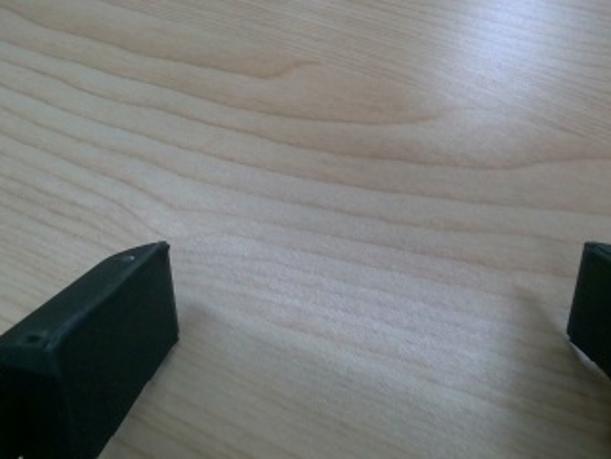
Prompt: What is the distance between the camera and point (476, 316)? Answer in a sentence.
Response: From the viewpoint of this photo, point (476, 316) is 10 centimetres away.

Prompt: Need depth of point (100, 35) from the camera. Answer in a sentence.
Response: Point (100, 35) sits 15 centimetres from the camera.

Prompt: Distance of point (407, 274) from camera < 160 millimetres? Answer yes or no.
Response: yes

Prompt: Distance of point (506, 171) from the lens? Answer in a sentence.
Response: The camera sees point (506, 171) at a depth of 12 centimetres.

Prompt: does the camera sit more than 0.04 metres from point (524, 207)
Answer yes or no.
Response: yes

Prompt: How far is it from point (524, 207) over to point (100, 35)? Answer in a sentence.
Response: The Euclidean distance from point (524, 207) to point (100, 35) measures 15 centimetres.

